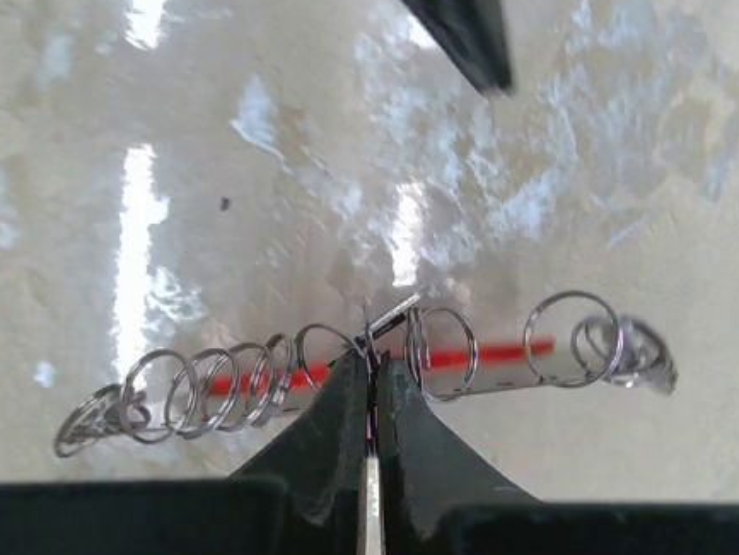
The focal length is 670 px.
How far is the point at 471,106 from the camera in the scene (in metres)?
0.238

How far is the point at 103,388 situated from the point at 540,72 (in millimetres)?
192

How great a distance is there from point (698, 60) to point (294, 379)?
0.188m

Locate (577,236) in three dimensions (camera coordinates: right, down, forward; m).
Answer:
(0.077, -0.015, 0.246)

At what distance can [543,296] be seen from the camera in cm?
24.7

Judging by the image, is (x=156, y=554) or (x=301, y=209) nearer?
(x=156, y=554)

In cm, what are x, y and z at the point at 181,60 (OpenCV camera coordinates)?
(-6.4, -7.4, 23.0)

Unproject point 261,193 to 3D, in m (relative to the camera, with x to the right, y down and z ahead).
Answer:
(-0.037, -0.029, 0.236)

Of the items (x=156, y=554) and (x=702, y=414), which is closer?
(x=156, y=554)

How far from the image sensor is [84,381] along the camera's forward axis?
238mm

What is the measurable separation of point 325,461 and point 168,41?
0.613 feet

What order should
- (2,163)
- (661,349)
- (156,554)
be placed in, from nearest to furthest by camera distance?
(156,554) → (2,163) → (661,349)

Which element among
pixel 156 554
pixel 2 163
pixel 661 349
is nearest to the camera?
pixel 156 554

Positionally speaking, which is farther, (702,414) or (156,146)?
(702,414)

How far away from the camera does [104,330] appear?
0.237 m

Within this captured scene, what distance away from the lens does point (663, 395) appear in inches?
10.03

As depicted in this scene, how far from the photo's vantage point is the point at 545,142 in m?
0.242

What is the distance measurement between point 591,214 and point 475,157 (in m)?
0.048

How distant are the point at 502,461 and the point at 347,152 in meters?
0.129

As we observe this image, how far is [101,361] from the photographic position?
238 millimetres

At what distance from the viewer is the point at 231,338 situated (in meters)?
0.240

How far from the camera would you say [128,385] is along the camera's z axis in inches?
9.42

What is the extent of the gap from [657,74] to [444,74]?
7.9cm
